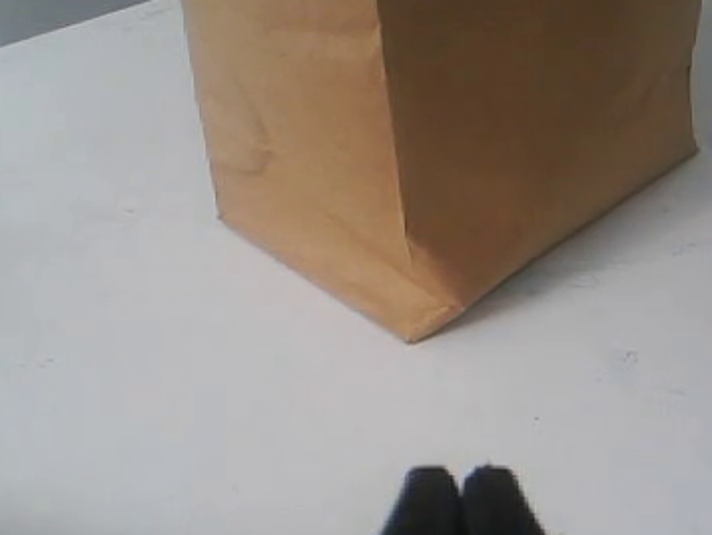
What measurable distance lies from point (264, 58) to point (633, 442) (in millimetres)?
198

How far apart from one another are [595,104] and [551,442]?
14.7 cm

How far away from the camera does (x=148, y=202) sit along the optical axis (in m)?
0.524

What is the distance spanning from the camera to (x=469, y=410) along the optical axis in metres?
0.367

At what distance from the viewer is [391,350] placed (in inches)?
15.80

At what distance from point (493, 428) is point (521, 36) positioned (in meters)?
0.144

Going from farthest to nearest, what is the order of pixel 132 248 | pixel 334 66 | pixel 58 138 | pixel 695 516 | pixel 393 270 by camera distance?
pixel 58 138, pixel 132 248, pixel 393 270, pixel 334 66, pixel 695 516

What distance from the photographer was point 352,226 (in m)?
0.396

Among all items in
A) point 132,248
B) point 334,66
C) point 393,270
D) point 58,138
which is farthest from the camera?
point 58,138

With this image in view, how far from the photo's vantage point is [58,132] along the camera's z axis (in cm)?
60.5

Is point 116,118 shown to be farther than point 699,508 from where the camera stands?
Yes

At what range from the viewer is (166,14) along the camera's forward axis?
2.466 feet

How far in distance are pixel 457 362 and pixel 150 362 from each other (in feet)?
0.416

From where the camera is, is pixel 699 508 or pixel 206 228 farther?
pixel 206 228

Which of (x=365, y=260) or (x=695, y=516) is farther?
(x=365, y=260)

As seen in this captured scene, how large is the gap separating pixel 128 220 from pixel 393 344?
0.178 m

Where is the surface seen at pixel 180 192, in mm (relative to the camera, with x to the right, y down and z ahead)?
(-92, -39, 530)

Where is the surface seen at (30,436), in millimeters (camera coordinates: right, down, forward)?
(-122, 64, 385)

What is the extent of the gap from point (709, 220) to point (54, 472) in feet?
0.998

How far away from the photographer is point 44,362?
422 millimetres

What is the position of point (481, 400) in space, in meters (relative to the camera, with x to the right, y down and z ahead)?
(0.048, 0.051, 0.370)

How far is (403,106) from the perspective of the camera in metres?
0.339

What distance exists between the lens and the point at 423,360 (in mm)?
394
